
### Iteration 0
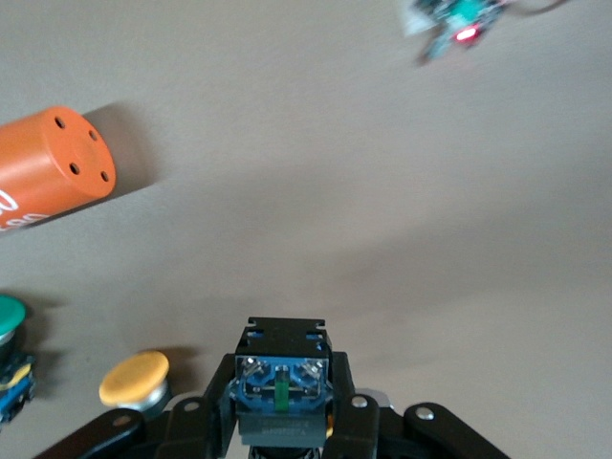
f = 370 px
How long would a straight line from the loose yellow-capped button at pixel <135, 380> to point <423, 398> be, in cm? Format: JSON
{"result_cm": 17.9}
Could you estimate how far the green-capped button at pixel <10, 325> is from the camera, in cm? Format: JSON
{"result_cm": 20.8}
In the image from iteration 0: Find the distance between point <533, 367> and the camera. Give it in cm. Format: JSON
{"result_cm": 23.2}
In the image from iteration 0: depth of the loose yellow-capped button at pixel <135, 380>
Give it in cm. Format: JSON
{"result_cm": 21.2}

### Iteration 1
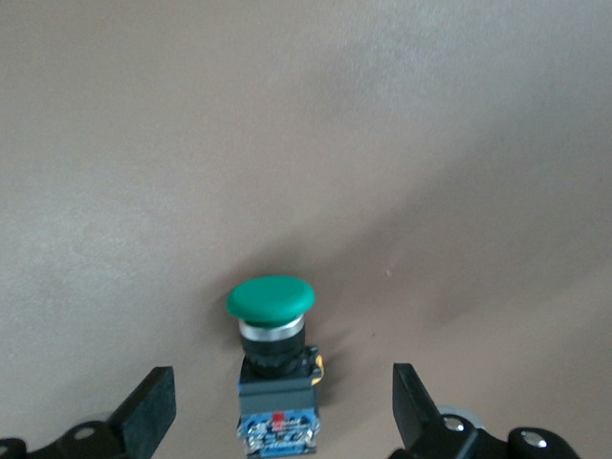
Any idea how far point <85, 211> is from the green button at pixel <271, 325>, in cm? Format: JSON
{"result_cm": 10.0}
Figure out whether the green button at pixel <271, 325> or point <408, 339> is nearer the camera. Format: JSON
{"result": "green button at pixel <271, 325>"}
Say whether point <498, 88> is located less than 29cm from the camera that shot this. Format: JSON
{"result": true}

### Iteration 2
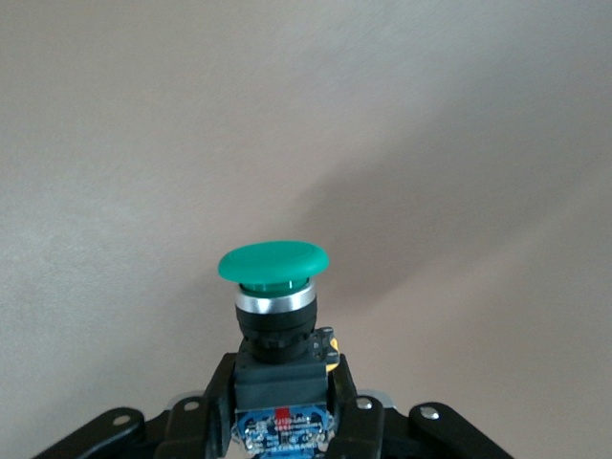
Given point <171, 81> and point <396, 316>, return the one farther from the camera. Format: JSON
{"result": "point <396, 316>"}
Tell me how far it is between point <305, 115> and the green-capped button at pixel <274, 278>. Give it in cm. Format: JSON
{"result_cm": 10.7}
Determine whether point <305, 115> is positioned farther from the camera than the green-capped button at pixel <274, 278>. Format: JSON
{"result": true}
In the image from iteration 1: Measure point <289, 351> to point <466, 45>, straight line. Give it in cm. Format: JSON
{"result_cm": 16.0}
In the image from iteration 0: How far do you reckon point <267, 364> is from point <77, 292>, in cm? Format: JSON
{"result_cm": 15.7}
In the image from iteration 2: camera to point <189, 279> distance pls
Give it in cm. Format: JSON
{"result_cm": 20.6}
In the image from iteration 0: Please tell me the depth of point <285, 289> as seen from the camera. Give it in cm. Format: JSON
{"result_cm": 22.0}
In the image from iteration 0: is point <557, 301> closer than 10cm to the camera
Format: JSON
{"result": false}
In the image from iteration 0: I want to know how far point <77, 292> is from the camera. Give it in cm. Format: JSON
{"result_cm": 22.3}
